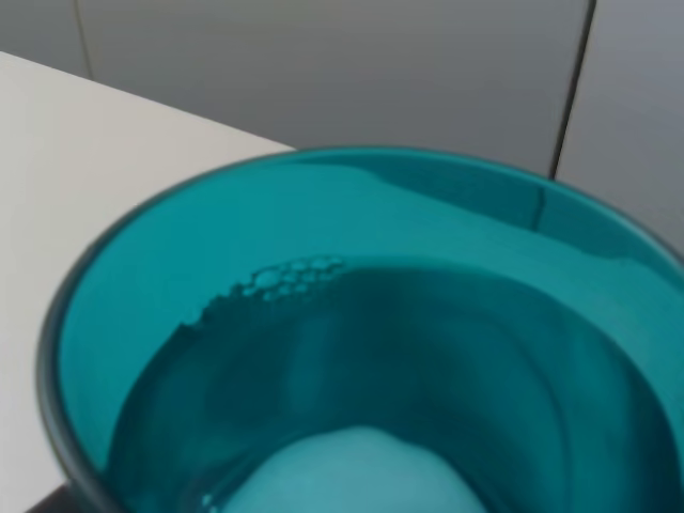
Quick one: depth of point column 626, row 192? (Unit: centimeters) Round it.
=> Roughly 39 cm
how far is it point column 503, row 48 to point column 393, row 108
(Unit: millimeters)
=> Roughly 85 mm
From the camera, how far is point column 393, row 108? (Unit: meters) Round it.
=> Roughly 0.43 m
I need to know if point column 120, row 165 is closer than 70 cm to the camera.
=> Yep
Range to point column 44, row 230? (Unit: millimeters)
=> Roughly 260 mm
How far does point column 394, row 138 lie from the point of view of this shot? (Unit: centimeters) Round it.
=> Roughly 45 cm
